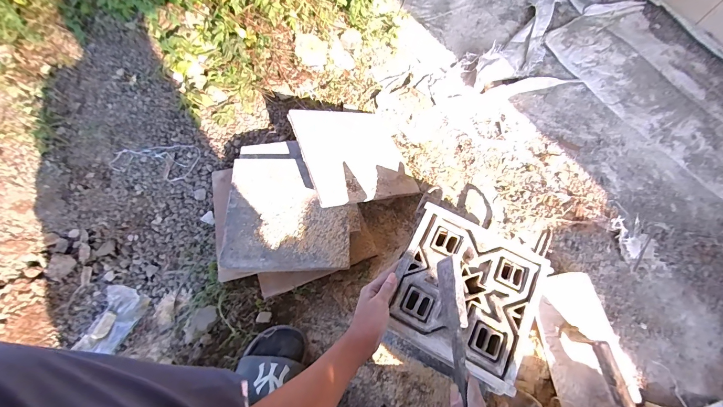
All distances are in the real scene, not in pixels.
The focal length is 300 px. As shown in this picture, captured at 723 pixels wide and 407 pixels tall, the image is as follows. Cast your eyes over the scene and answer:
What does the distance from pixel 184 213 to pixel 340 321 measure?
0.422m

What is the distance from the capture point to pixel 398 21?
92.1cm

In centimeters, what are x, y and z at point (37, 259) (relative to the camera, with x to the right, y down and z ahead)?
(-69.8, 12.1, 65.4)

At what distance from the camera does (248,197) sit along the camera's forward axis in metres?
0.637

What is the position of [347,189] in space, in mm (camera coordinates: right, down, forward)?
(-28, -28, 616)

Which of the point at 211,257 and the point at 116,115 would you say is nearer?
the point at 211,257

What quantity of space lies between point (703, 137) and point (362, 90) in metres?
0.897

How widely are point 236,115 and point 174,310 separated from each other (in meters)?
0.481

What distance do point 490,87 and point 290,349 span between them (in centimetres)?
79.1

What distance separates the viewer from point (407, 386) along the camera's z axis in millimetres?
573

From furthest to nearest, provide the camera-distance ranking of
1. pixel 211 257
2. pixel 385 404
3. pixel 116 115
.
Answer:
pixel 116 115 > pixel 211 257 > pixel 385 404

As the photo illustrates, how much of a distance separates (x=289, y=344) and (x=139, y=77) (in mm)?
770

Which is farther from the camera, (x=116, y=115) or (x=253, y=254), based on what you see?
(x=116, y=115)

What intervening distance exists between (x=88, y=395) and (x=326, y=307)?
1.348 ft

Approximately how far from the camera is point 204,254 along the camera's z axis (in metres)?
0.646

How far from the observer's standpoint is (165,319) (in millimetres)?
605

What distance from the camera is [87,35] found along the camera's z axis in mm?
821

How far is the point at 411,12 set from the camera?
37.58 inches

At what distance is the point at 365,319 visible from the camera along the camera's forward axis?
0.451 m

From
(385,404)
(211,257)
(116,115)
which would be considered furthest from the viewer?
(116,115)

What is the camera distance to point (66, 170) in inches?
27.29

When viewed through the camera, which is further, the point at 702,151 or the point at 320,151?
the point at 702,151

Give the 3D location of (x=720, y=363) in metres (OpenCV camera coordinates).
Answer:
(0.693, 0.309, 0.586)
